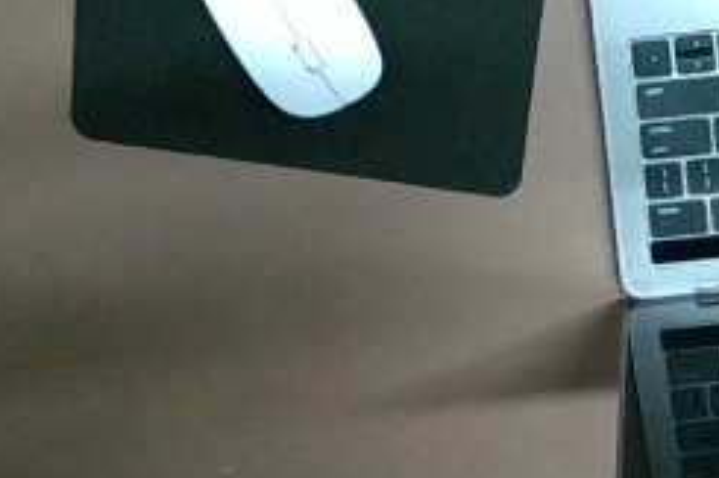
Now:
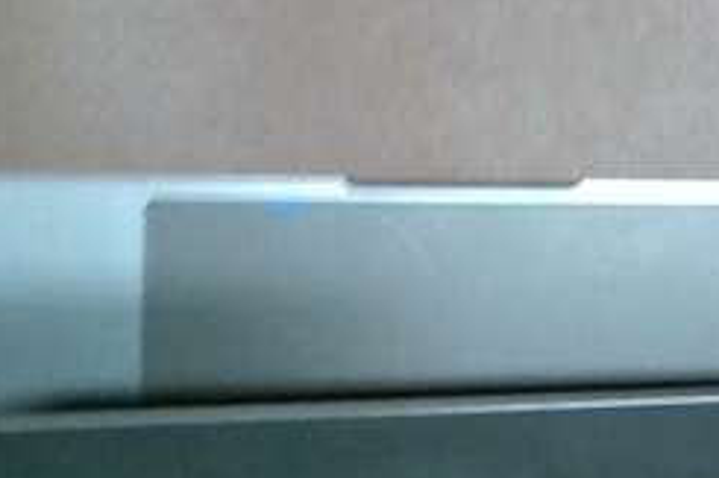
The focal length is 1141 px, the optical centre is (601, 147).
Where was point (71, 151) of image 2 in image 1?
out of view
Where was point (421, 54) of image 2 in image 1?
out of view
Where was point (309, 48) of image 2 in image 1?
out of view
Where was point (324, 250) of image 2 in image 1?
out of view
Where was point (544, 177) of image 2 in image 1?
out of view
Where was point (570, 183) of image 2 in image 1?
out of view
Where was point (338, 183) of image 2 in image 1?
out of view
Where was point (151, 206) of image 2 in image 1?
out of view
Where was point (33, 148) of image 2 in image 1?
out of view
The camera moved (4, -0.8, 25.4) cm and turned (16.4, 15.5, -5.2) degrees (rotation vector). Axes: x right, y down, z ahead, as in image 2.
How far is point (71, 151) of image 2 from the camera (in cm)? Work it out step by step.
Same point in image 1: out of view, so can't triangulate
Estimated depth: about 24.2 cm
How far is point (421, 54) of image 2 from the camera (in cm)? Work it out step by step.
Same point in image 1: out of view, so can't triangulate
Estimated depth: about 26.2 cm
